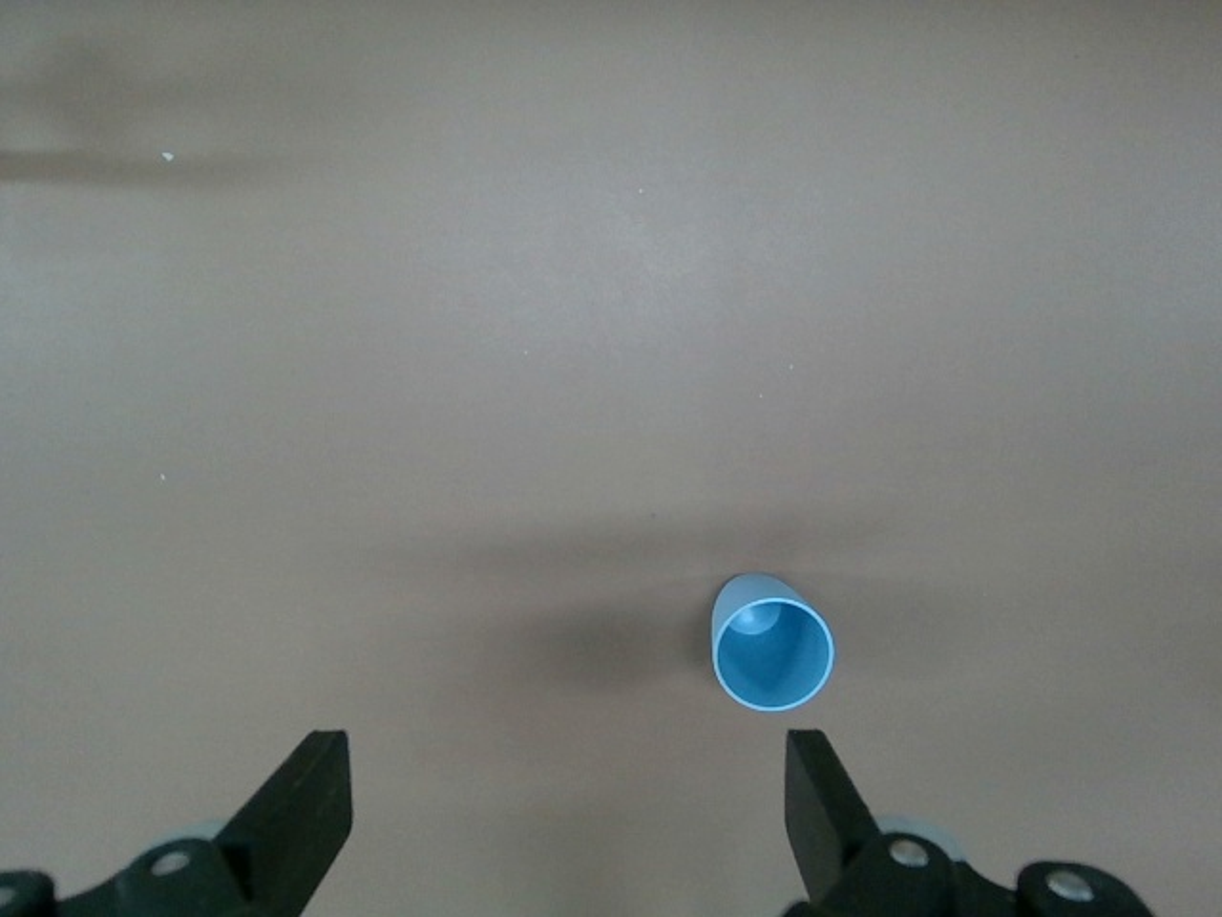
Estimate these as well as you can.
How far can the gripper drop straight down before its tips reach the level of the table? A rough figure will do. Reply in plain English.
To bring its tips level with the table, the hand must descend 41 centimeters.
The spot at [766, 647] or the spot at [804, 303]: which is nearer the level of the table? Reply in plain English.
Of the spot at [766, 647] and the spot at [804, 303], the spot at [804, 303] is lower.
